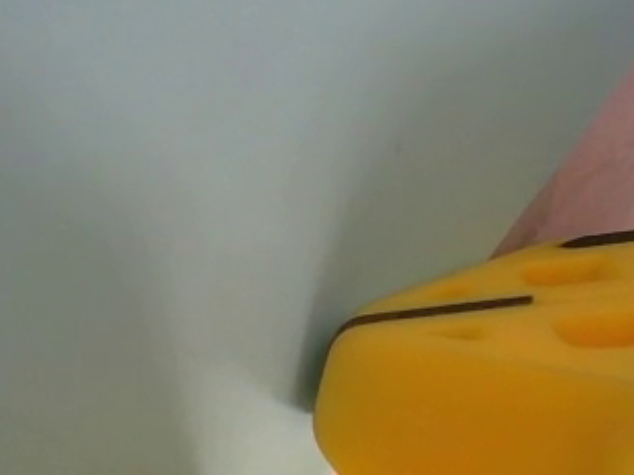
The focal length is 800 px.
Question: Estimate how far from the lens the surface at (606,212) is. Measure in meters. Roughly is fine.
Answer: 0.13

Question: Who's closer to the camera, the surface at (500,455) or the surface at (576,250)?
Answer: surface at (500,455)

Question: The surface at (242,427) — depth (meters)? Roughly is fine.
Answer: 0.09

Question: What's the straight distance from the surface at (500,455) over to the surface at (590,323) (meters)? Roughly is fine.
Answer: 0.02

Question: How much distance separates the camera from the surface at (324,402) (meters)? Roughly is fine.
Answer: 0.09

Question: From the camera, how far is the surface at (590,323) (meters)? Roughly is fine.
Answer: 0.09

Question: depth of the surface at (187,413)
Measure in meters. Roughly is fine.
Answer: 0.08

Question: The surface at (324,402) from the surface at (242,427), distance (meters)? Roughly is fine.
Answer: 0.01

